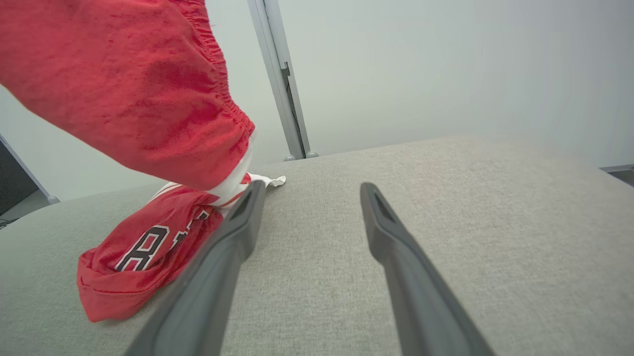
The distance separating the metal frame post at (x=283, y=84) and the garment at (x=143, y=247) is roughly 52.6 cm.
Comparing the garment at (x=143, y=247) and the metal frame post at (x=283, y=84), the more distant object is the metal frame post.
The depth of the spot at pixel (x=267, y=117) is 67.4 cm.
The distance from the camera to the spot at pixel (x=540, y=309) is 15.4 cm.
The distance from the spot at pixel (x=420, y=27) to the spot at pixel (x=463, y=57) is 12.9 cm.
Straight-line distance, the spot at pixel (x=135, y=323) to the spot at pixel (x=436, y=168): 36.1 cm.
